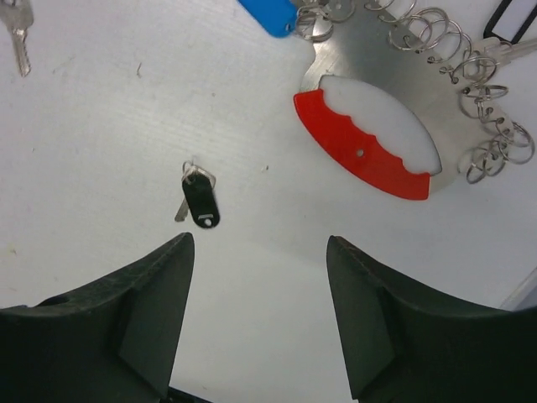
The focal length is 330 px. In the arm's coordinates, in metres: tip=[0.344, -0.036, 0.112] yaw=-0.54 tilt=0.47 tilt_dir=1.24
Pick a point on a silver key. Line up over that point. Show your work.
Silver key: at (18, 14)
Spot straight below the gripper: (278, 168)
Offset right in the picture ≈ -0.181 m
Offset up in the picture ≈ 0.104 m
Picture right, in the arm's axes = (cos(yaw), sin(yaw)) = (cos(-0.54), sin(-0.54)) = (0.858, -0.514)
Picture up, in the arm's axes = (-sin(yaw), cos(yaw)) = (0.514, 0.858)
Move = offset right × picture right + offset up × picture up = -0.181 × (0.858, -0.514) + 0.104 × (0.514, 0.858) = (-0.102, 0.182) m
New position = tip + move = (0.344, -0.036) + (-0.102, 0.182) = (0.242, 0.146) m
Distance to move = √((-0.102)² + 0.182²) = 0.209 m
Lined up to begin with (within 0.02 m)? 0.209 ≥ 0.02, so no
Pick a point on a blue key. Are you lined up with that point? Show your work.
Blue key: at (274, 14)
Spot straight below the gripper: (278, 168)
Offset right in the picture ≈ -0.004 m
Offset up in the picture ≈ 0.102 m
Picture right, in the arm's axes = (cos(yaw), sin(yaw)) = (cos(-0.54), sin(-0.54)) = (0.858, -0.514)
Picture up, in the arm's axes = (-sin(yaw), cos(yaw)) = (0.514, 0.858)
Move = offset right × picture right + offset up × picture up = -0.004 × (0.858, -0.514) + 0.102 × (0.514, 0.858) = (0.049, 0.090) m
New position = tip + move = (0.344, -0.036) + (0.049, 0.090) = (0.393, 0.054) m
Distance to move = √(0.049² + 0.090²) = 0.102 m
Lined up (within 0.02 m)? 0.102 ≥ 0.02, so no
